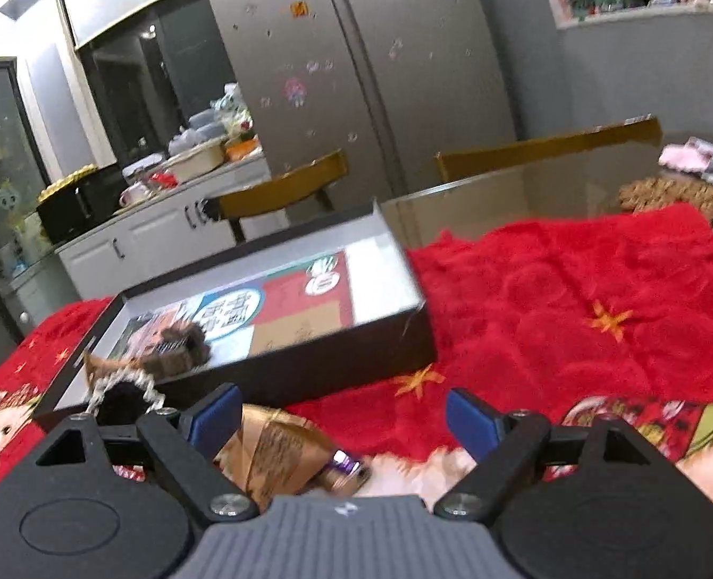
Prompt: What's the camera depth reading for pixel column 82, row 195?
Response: It's about 64.0 inches away.

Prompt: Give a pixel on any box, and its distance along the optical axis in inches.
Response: column 267, row 319, 12.6 inches

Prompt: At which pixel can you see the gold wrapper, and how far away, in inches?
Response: column 278, row 452, 6.0 inches

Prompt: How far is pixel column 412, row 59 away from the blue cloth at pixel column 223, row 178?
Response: I don't see the blue cloth anywhere in the frame.

